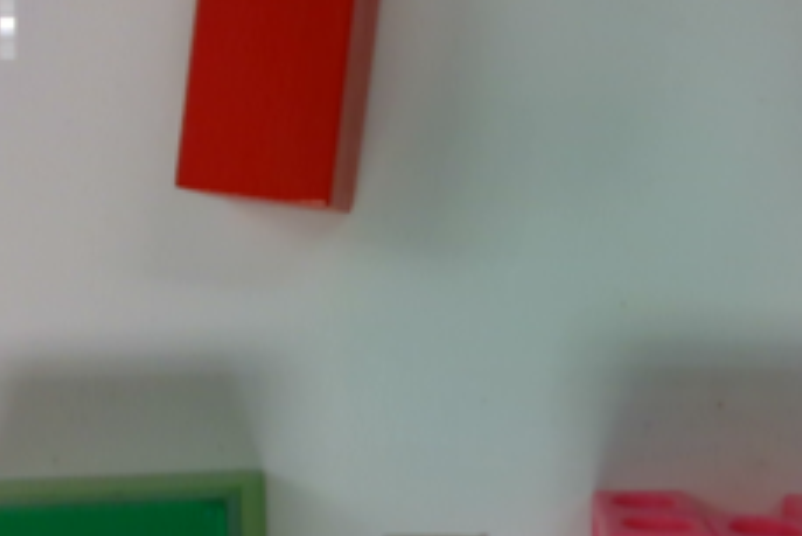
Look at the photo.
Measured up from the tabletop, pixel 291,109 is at 28 mm.
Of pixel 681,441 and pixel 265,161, pixel 265,161 is higher.
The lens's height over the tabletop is 229 mm.
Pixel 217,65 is 28 mm above the tabletop.
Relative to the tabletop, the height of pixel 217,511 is 29 mm.
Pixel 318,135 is 28 mm above the tabletop.
